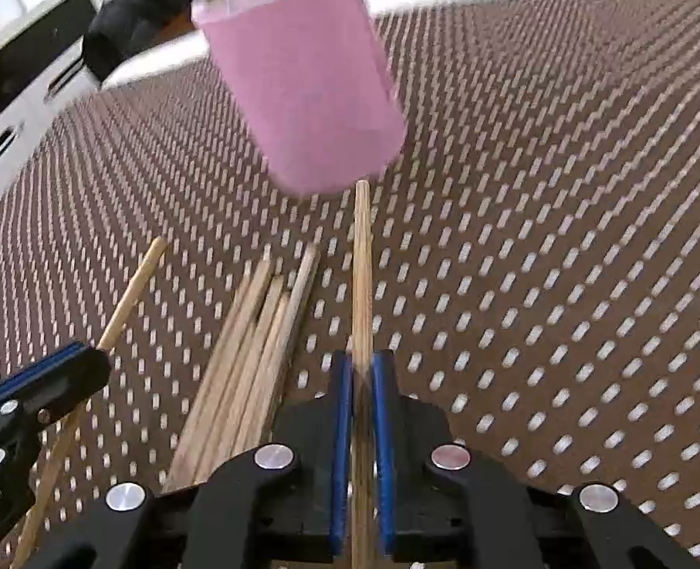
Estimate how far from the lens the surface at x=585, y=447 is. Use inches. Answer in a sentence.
The surface at x=585, y=447 sits 5.1 inches from the camera.

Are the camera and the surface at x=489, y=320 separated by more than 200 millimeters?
nope

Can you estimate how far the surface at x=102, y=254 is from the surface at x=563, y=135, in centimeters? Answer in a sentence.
The actual distance between the surface at x=563, y=135 and the surface at x=102, y=254 is close to 27.9 centimeters.

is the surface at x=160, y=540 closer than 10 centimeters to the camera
yep

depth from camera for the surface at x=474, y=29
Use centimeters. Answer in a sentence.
The surface at x=474, y=29 lies at roughly 30.9 centimeters from the camera.

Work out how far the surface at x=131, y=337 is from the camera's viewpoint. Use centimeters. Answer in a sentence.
Looking through the camera, the surface at x=131, y=337 is about 22.5 centimeters away.

